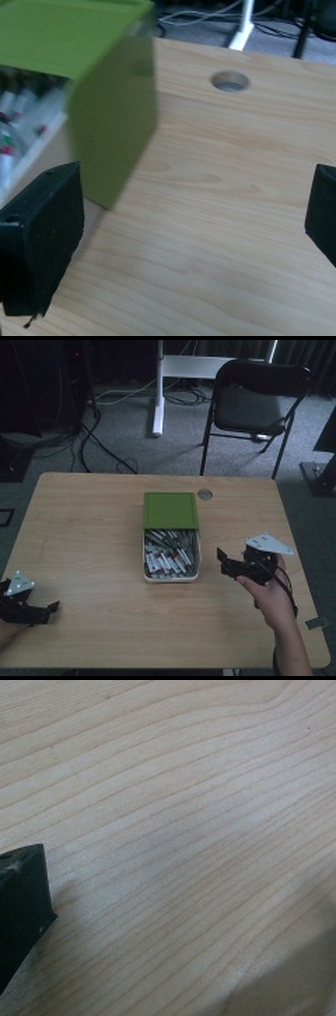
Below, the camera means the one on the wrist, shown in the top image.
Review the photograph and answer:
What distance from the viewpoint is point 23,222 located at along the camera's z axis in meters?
0.064

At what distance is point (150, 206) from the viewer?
0.263 metres

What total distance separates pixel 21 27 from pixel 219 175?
20.3 centimetres

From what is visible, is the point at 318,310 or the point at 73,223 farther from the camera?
the point at 318,310

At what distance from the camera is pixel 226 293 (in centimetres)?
21.4

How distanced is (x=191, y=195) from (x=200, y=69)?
21.4cm

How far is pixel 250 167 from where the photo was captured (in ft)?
0.961

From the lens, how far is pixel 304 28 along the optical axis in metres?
1.016

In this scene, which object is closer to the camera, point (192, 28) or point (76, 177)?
point (76, 177)

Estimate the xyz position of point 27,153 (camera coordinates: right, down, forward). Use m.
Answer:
(-0.086, -0.009, 0.185)

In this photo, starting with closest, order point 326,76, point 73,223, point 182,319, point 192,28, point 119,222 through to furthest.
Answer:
1. point 73,223
2. point 182,319
3. point 119,222
4. point 326,76
5. point 192,28

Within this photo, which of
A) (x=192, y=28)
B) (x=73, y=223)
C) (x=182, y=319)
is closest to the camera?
(x=73, y=223)

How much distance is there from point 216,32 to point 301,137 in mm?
1738

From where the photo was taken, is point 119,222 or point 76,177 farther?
point 119,222

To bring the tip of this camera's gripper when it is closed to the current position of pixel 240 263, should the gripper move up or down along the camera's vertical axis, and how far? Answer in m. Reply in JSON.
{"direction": "down", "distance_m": 0.063}

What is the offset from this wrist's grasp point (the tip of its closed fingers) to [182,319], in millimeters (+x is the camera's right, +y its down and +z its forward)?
(2, 93, 89)

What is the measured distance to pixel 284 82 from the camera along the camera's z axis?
15.34 inches

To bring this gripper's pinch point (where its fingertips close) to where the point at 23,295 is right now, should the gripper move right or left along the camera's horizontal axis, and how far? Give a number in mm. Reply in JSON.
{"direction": "left", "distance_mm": 40}

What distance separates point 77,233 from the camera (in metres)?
0.090

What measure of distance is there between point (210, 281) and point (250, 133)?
16.9 centimetres

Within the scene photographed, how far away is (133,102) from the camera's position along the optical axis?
252 millimetres

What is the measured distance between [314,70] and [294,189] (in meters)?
0.215

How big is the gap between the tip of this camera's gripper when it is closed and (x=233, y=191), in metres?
0.170

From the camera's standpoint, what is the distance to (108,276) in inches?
8.74

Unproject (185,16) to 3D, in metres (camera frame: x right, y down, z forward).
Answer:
(0.117, -1.018, 2.032)

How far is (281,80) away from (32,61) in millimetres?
314

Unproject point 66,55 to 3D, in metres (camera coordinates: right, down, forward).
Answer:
(-0.065, -0.072, 0.193)
